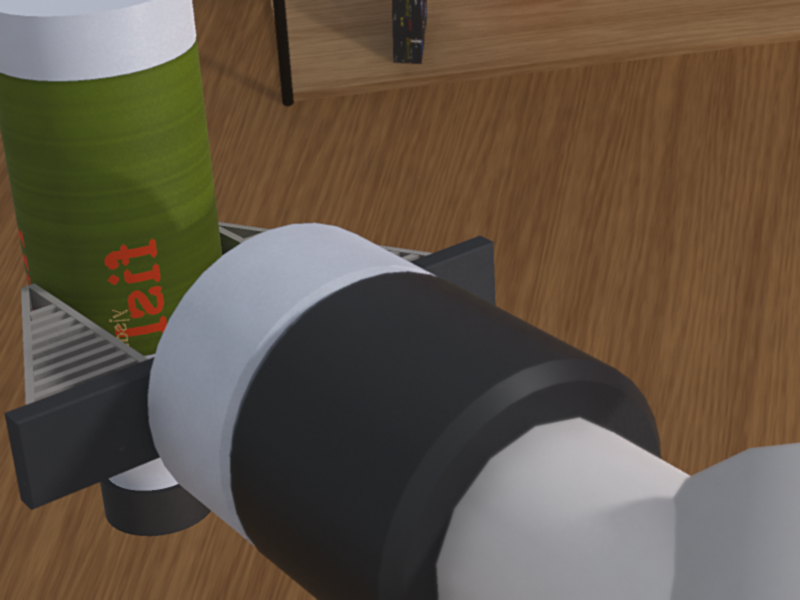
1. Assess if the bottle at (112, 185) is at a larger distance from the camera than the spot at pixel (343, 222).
No.
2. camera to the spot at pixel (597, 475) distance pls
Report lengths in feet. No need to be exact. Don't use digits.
One foot.
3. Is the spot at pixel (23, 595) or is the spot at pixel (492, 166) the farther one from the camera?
The spot at pixel (492, 166).
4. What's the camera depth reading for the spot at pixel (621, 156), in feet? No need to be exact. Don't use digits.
Seven feet.
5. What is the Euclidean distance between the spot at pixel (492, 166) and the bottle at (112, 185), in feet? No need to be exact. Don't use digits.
Five feet.
